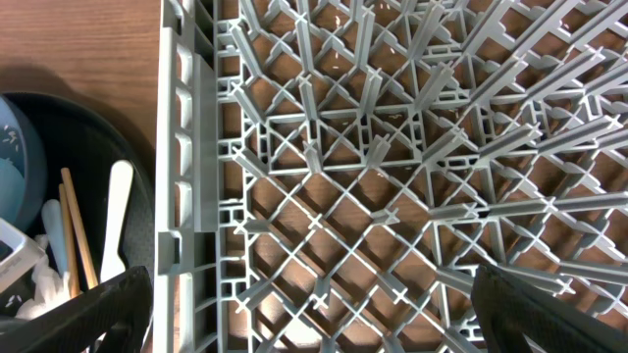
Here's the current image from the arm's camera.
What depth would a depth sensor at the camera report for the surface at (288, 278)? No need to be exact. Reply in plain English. Looks like 31 cm.
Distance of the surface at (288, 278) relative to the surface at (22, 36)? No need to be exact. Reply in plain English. My estimate is 42 cm.
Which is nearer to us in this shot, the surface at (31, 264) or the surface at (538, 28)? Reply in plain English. The surface at (31, 264), by the look of it.
